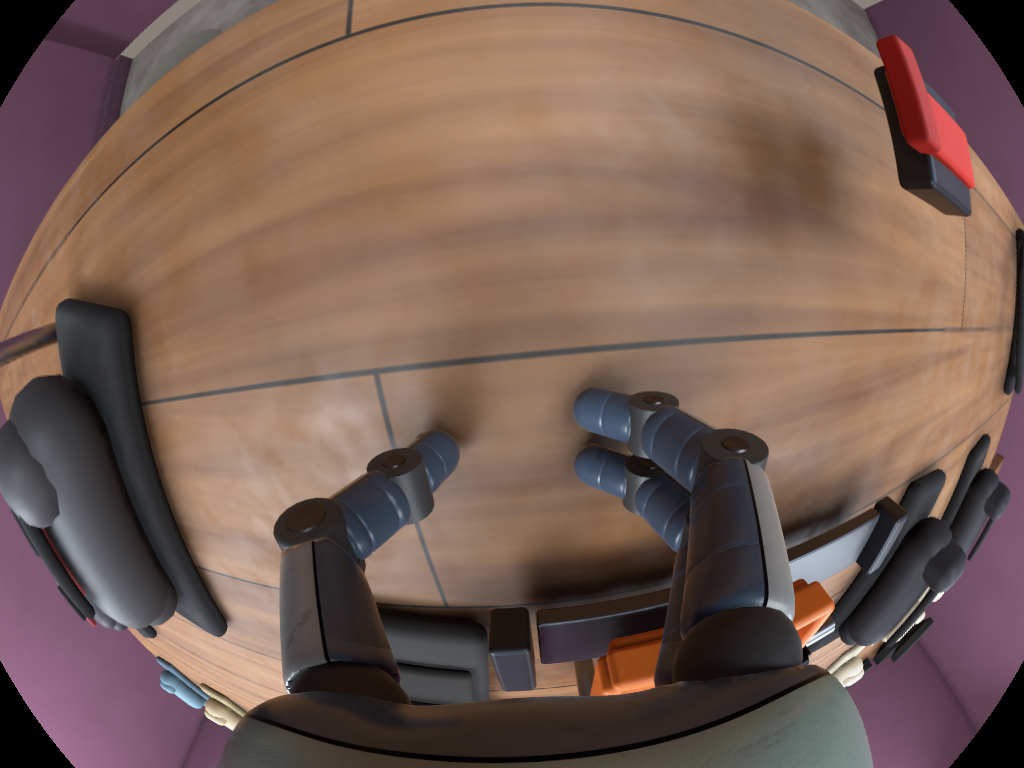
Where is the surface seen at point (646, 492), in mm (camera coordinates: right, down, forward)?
(41, 33, 99)

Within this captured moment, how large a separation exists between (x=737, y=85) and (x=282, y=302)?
0.671 feet

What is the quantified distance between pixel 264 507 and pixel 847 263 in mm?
323

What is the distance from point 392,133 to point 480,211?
4.4 centimetres

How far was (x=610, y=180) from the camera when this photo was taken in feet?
0.34

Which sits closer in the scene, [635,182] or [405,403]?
[635,182]

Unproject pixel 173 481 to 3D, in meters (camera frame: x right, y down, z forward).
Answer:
(-0.219, 0.063, 0.145)

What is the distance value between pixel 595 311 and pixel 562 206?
38 millimetres

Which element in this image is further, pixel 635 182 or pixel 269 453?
pixel 269 453

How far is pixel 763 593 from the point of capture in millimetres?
33

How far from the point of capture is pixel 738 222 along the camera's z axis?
0.10 metres

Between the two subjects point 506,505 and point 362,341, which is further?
point 506,505

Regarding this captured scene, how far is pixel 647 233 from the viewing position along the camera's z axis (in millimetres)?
108

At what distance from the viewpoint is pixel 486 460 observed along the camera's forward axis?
13.6 cm

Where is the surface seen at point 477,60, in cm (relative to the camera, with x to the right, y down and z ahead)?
(-1.2, -11.4, 8.6)

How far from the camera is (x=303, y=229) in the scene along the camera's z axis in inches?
4.13

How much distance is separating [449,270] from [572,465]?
3.45 inches

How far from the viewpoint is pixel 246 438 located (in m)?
0.13

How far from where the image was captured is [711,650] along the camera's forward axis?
0.03 m

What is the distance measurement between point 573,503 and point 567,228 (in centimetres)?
11.0

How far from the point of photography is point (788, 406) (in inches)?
5.15
